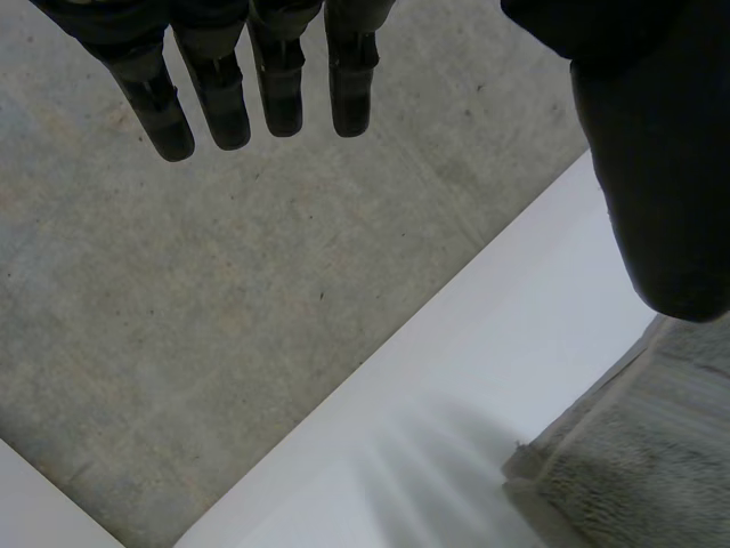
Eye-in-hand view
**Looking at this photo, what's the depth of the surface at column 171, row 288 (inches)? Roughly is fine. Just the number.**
21

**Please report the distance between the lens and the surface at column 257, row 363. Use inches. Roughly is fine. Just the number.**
22

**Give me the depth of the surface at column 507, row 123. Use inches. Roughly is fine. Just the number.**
24

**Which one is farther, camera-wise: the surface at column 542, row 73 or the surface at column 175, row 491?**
surface at column 542, row 73

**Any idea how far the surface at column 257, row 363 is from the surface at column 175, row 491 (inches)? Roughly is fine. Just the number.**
7

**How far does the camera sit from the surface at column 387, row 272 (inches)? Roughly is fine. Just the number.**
23

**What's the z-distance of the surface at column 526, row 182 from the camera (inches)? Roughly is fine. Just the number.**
25

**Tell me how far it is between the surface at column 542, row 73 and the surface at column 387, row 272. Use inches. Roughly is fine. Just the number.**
14

